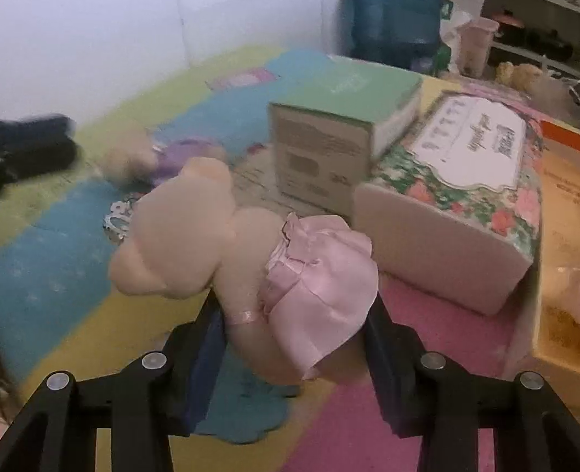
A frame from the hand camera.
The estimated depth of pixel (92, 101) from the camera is 34.6 centimeters.
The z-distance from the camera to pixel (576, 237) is 16.5 centimeters.
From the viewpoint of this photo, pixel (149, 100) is 36.3 centimeters away.
